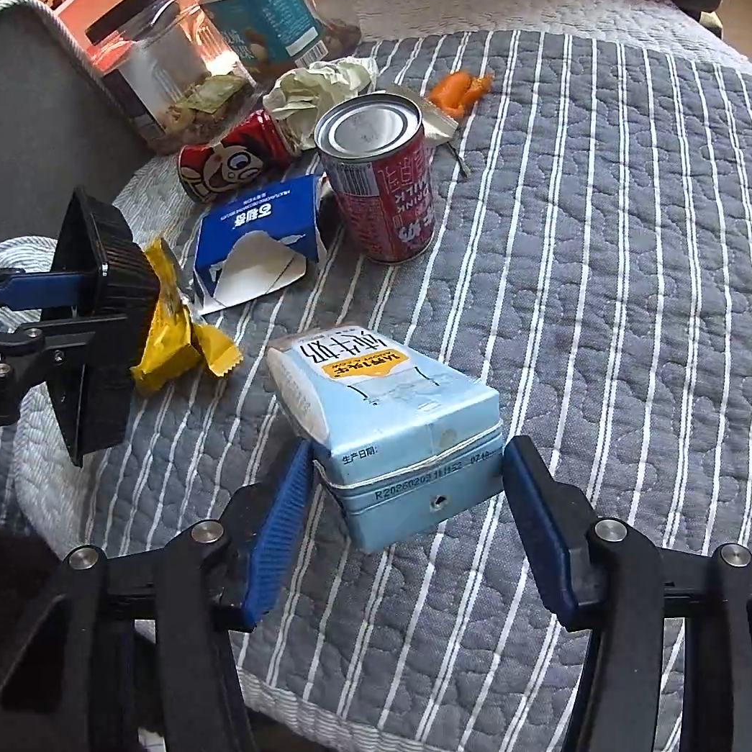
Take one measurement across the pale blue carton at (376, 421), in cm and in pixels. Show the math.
True span ≈ 4.5 cm
Endpoints: (314, 453), (468, 375)
Span in the image = sqrt((468 - 314)^2 + (453 - 375)^2) = 173 px
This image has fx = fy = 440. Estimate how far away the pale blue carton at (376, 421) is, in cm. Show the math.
Distance = focal length * true span / span in the image = 440 * 4.5 / 173 = 11.4 cm
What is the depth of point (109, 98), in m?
0.30
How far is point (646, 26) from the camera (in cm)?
28.3
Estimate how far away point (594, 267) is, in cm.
22.5
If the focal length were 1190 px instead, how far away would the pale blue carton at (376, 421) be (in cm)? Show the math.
Distance = focal length * true span / span in the image = 1190 * 4.5 / 173 = 31.0 cm
